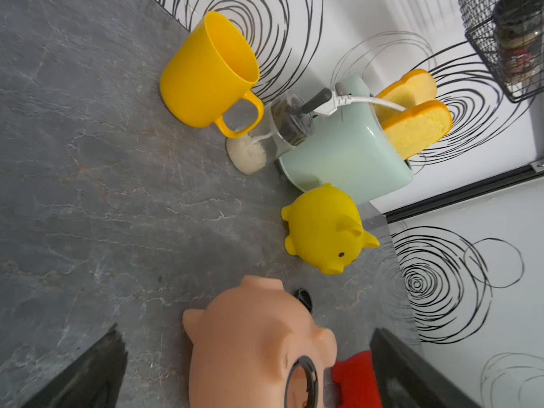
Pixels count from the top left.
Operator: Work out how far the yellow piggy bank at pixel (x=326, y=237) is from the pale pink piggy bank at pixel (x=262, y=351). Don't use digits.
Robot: twenty centimetres
